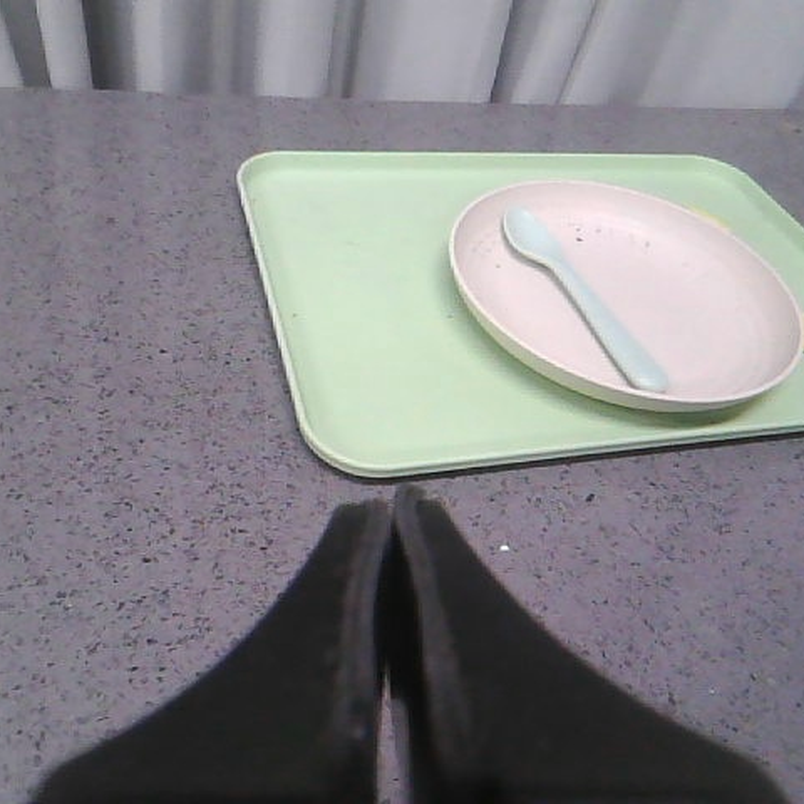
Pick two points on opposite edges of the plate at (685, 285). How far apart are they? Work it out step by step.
Physical size ~ 19.5 cm
Edge pixels: (450, 235), (797, 358)
Apparent size = sqrt((797 - 450)**2 + (358 - 235)**2) = 368 px
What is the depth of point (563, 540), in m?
0.35
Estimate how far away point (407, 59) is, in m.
0.64
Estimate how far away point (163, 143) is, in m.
0.55
